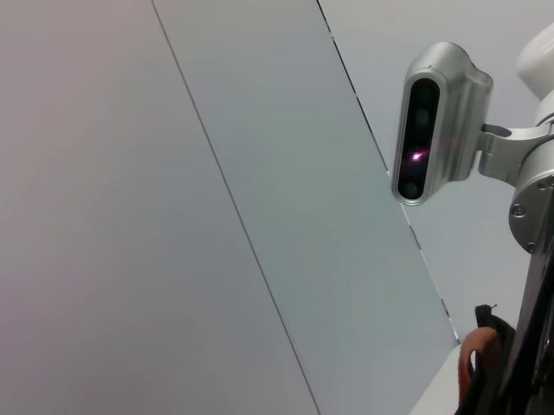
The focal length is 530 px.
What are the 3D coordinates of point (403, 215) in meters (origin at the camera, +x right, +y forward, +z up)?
(0.217, 0.866, -0.010)

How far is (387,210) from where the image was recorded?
82.6cm

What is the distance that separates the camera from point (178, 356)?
0.445 meters

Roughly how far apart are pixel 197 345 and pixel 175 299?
45mm

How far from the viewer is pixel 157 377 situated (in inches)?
16.68

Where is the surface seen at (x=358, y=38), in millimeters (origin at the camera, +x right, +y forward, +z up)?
(138, 837, 271)

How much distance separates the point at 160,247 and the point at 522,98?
0.569 metres

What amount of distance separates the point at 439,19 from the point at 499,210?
29.8 centimetres

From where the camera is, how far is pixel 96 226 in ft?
1.391

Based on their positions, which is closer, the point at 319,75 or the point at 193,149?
the point at 193,149

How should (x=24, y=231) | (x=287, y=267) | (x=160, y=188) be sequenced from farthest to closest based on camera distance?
(x=287, y=267) → (x=160, y=188) → (x=24, y=231)

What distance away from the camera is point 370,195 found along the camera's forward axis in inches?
31.45

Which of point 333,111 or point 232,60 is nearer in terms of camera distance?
point 232,60

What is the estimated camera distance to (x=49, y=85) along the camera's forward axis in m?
0.434

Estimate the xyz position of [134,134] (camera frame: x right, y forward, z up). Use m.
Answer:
(-0.125, 0.484, 0.069)

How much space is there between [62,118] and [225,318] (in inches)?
8.95

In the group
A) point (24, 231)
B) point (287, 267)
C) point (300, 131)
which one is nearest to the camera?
point (24, 231)

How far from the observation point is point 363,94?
0.858 meters

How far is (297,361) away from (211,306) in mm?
128

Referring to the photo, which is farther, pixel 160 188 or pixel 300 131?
pixel 300 131

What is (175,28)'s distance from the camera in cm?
57.6

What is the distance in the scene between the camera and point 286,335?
1.827ft

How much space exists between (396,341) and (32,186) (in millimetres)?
517
